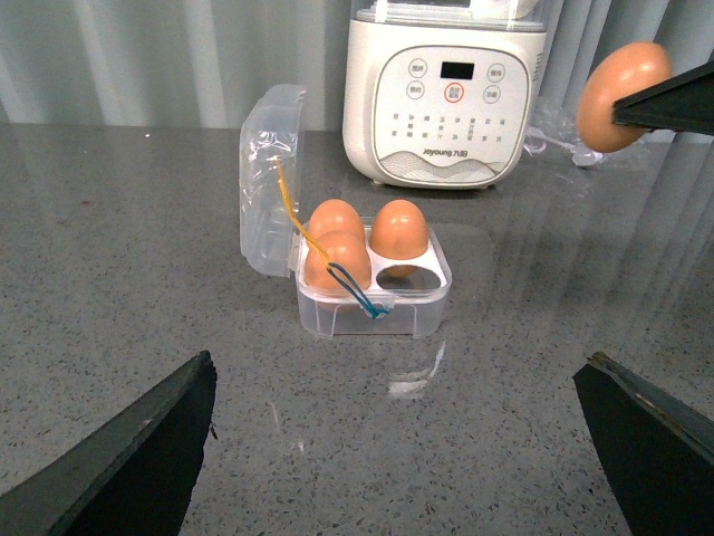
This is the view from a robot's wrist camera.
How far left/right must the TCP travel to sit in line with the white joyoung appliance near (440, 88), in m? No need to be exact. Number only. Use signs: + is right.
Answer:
0.07
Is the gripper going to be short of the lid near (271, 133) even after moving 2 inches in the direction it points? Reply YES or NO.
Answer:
YES
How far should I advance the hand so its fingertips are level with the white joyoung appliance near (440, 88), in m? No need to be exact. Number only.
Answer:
0.38
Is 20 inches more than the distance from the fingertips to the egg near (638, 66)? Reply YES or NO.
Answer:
YES
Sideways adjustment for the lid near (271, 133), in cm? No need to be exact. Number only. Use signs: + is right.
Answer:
-5
